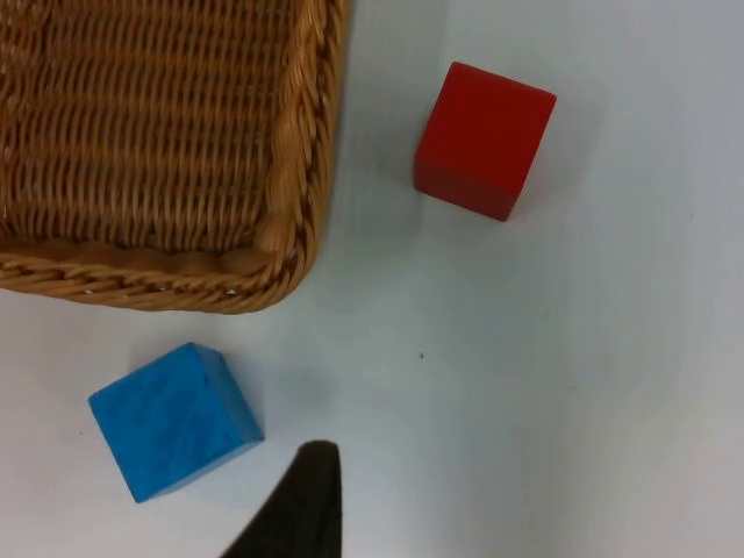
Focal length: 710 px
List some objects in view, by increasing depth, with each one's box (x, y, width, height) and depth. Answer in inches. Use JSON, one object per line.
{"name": "blue cube", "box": [90, 343, 174, 159], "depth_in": 11.6}
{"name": "red cube", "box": [415, 63, 142, 158], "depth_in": 12.1}
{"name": "brown wicker basket", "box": [0, 0, 349, 314], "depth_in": 13.7}

